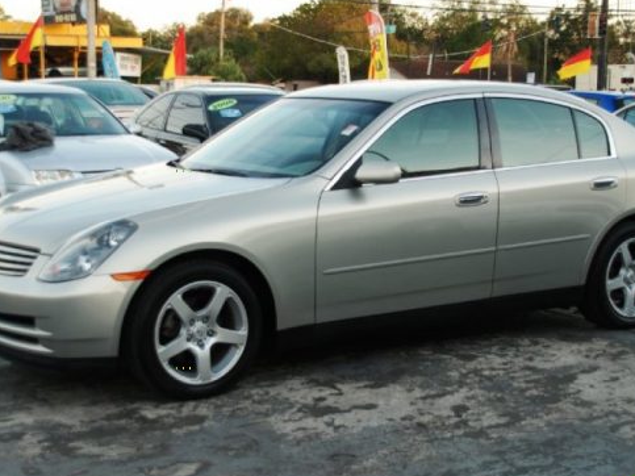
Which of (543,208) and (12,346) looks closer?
(12,346)

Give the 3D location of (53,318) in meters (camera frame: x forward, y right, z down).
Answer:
(4.58, -1.21, 0.37)

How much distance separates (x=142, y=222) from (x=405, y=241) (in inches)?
56.5

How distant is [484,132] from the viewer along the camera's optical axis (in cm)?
575

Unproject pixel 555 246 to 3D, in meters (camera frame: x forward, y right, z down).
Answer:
(5.88, 1.41, 0.05)

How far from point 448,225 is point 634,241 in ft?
4.87

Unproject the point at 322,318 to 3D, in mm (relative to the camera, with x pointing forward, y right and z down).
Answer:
(5187, 28, 421)

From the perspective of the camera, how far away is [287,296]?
5048 mm

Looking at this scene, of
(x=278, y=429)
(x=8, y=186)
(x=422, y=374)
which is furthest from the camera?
(x=8, y=186)

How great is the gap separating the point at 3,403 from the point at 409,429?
198 cm

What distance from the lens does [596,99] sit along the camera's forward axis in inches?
649

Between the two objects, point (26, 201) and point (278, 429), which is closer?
point (278, 429)

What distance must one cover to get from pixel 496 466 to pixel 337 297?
4.72 ft

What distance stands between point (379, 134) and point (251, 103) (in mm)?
6590

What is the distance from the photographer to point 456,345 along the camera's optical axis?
5924 millimetres

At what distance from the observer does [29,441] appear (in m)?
4.34

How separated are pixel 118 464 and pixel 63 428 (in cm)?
56

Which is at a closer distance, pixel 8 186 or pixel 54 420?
pixel 54 420

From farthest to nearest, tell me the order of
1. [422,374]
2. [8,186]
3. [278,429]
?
[8,186]
[422,374]
[278,429]

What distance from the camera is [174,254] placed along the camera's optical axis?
471cm

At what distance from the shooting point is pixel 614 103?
15.9 meters

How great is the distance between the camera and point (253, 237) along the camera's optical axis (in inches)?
193

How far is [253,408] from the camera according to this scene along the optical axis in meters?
4.78
